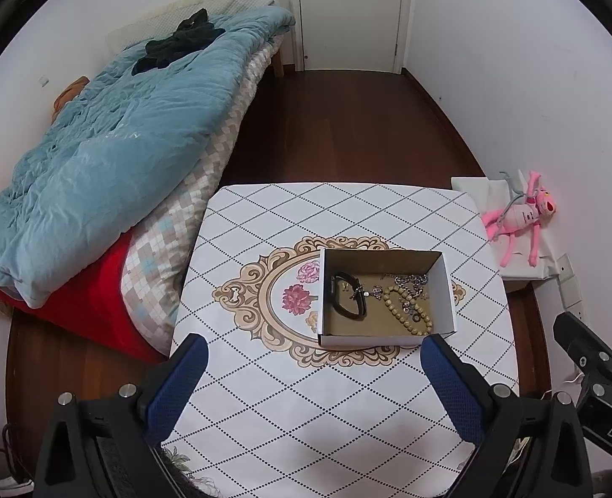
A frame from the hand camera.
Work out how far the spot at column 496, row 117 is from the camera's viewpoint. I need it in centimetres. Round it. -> Maybe 82 centimetres.
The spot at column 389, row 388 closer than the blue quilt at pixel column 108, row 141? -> yes
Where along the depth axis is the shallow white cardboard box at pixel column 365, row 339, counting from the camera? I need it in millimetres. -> Close to 299 millimetres.
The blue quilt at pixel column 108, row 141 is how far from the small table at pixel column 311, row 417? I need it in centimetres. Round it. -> Approximately 61 centimetres.
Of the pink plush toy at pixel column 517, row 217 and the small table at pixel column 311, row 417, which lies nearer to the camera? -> The small table, by the look of it.
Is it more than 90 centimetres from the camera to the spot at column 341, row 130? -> yes
